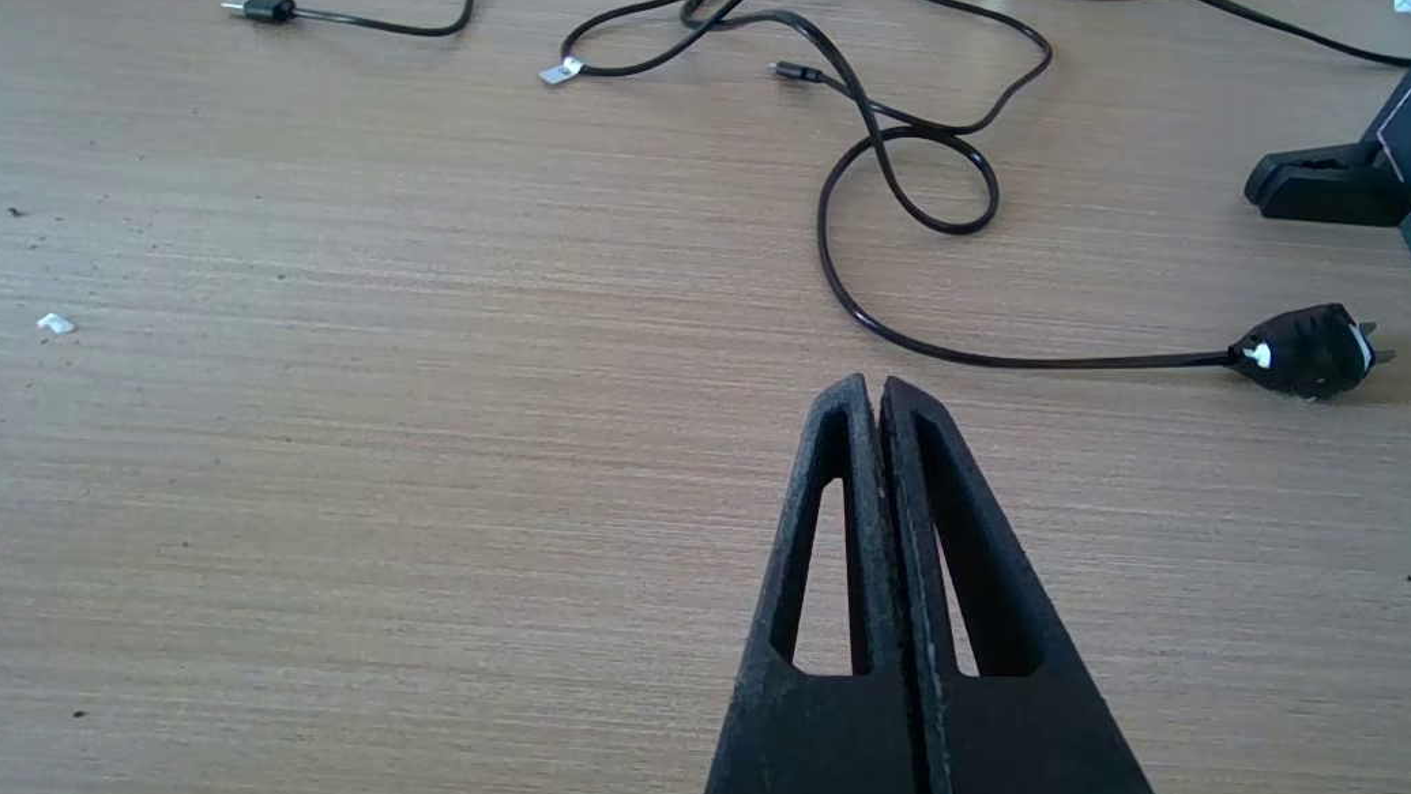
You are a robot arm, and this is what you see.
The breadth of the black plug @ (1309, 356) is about 3.0 centimetres.
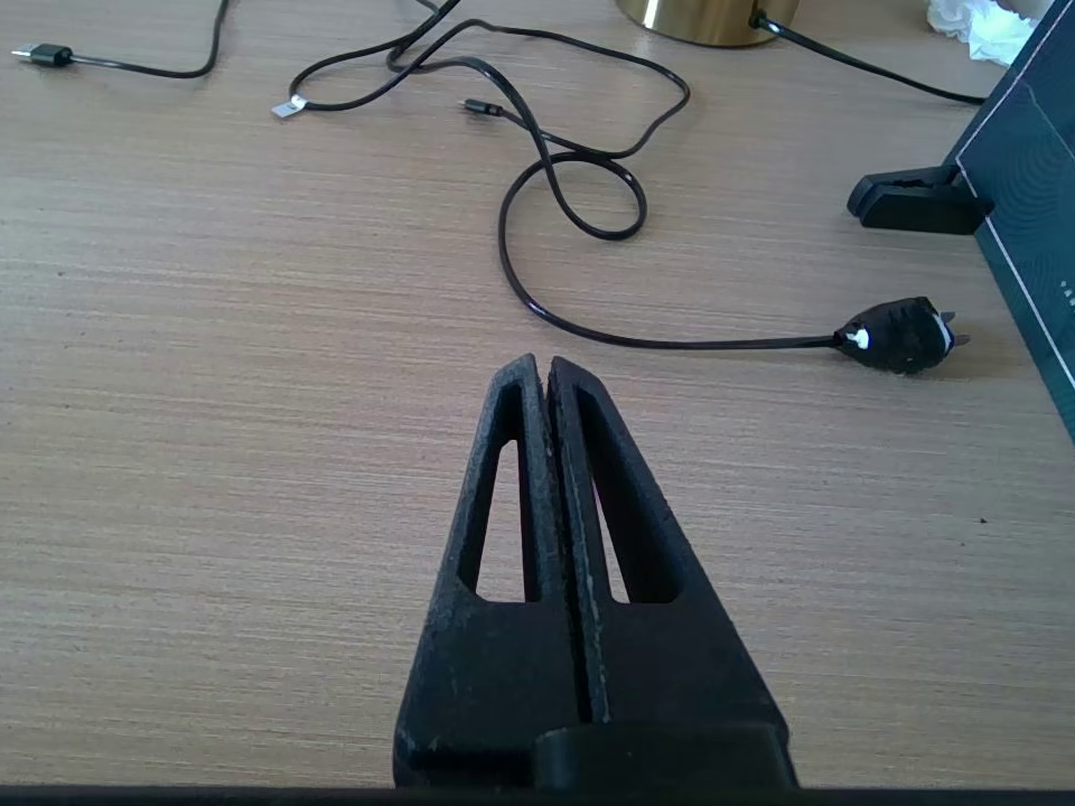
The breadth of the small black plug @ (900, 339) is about 3.0 centimetres.
